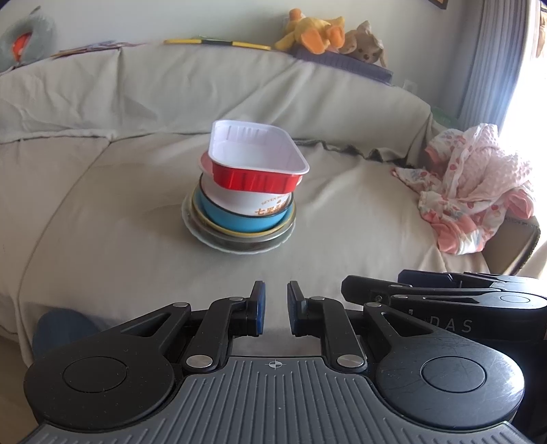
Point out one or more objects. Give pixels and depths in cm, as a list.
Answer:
- beige cloth-covered sofa seat (119, 218): 39.3 cm
- pink patterned garment (475, 184): 55.8 cm

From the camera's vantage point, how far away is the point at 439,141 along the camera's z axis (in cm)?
69.2

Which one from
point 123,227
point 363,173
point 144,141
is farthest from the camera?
point 363,173

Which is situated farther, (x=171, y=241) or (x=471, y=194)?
(x=471, y=194)

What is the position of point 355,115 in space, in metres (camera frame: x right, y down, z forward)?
(0.270, -0.370, 0.779)

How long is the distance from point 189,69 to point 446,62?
1196 millimetres

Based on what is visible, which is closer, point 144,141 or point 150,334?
point 150,334

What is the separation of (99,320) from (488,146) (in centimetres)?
98.7

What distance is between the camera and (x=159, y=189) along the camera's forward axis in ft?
1.544

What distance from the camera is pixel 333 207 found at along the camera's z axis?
53.5 cm

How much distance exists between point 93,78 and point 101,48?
0.344 feet

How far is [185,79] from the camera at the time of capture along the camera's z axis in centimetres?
63.1

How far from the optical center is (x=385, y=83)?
0.735 meters

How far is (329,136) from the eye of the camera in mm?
806

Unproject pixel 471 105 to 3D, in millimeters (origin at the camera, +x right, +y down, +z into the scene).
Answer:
(843, -513, 758)

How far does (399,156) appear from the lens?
83.9 centimetres

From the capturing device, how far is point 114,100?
2.020ft

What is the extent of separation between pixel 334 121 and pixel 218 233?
0.627m
